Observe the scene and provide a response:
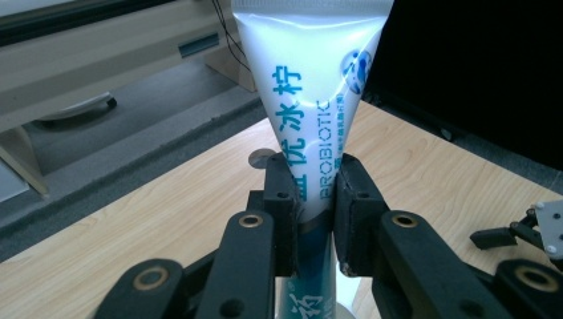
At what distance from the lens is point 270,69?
2.99 inches

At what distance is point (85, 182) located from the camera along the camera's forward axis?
1.29 metres

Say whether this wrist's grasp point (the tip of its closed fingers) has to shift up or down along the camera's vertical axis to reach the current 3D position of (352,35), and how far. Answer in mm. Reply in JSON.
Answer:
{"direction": "up", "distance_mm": 39}

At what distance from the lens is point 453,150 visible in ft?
1.50

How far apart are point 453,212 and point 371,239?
36.5cm

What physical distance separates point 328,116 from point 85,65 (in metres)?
1.36

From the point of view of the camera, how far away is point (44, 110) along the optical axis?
1.12m

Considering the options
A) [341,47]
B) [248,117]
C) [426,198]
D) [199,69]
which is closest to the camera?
[341,47]

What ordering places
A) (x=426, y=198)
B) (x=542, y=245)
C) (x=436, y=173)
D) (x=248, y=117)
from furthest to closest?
(x=248, y=117)
(x=436, y=173)
(x=426, y=198)
(x=542, y=245)

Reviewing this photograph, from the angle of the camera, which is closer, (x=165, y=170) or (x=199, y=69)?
(x=165, y=170)

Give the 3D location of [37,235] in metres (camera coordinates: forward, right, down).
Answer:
(1.122, -0.958, 0.300)

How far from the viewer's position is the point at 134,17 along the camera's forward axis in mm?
1144

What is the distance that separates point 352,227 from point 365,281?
0.28m

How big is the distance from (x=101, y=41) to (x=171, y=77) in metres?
0.81

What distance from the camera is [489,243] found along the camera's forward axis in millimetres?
330

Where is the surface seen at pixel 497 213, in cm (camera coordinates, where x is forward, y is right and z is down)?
(37.2, 28.0, 7.0)

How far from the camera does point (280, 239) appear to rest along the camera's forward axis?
0.256 ft

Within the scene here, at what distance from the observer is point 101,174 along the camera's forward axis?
132.0 cm

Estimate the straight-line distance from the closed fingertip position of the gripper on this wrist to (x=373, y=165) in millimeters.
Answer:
360

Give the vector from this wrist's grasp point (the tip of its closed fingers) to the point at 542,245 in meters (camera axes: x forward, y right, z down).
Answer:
(0.169, 0.248, 0.077)

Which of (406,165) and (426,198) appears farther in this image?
(406,165)

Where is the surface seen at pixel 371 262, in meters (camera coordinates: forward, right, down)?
(0.080, 0.025, 0.029)

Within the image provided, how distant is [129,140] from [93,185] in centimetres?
30.0

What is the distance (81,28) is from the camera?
106.1 centimetres

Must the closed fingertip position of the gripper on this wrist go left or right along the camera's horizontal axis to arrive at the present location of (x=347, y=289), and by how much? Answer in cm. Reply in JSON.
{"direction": "right", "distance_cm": 4.2}

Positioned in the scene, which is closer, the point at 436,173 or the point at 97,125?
the point at 436,173

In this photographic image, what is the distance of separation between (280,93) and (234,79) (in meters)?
1.81
